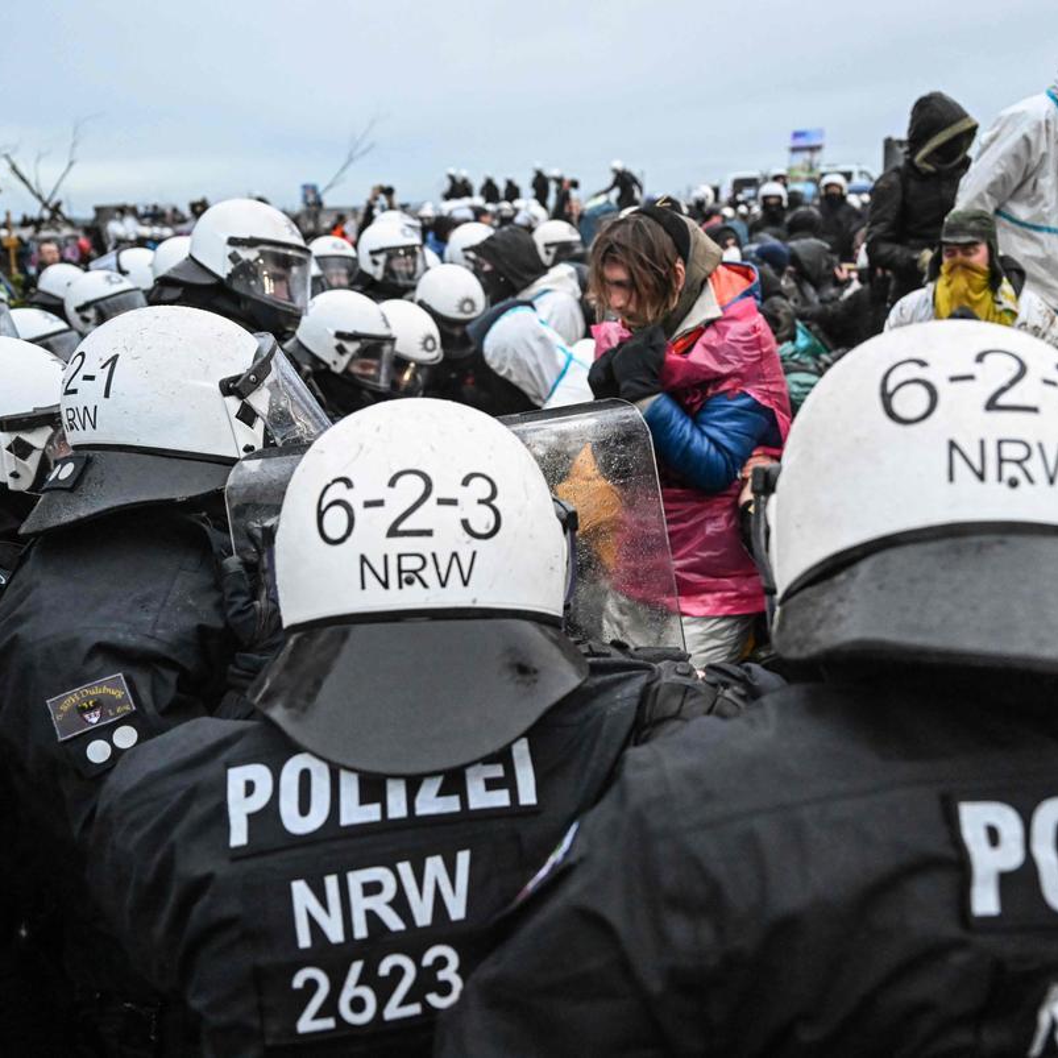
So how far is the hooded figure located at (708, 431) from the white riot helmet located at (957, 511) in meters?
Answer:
1.23 m
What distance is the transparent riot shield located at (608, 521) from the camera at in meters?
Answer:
1.85 m
